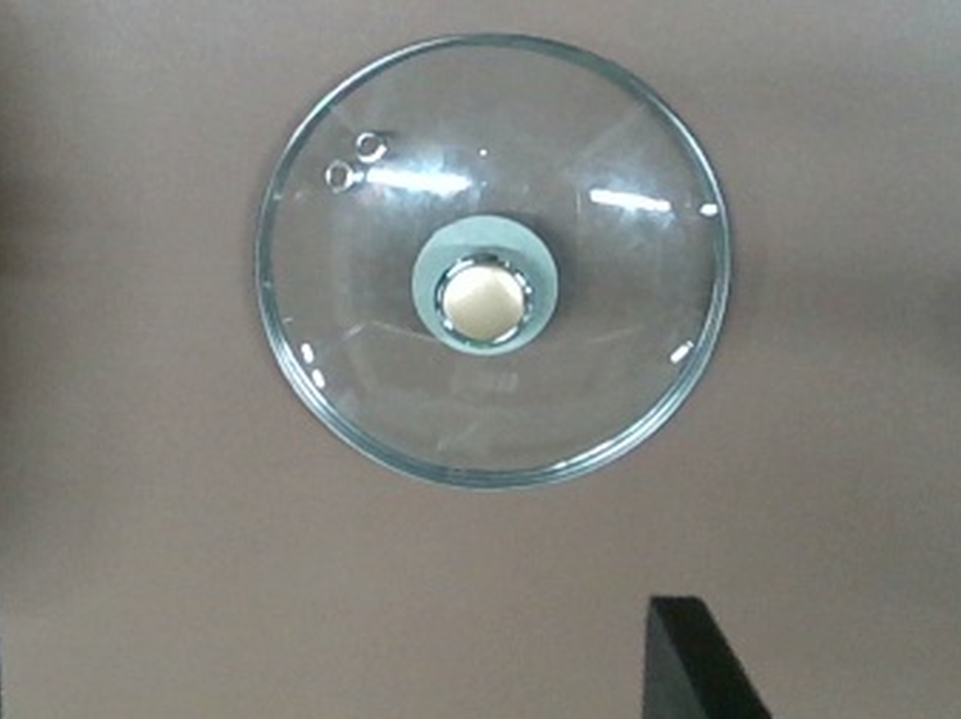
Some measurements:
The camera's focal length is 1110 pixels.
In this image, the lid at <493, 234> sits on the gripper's right.
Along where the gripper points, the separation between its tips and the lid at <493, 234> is 14.6 inches.
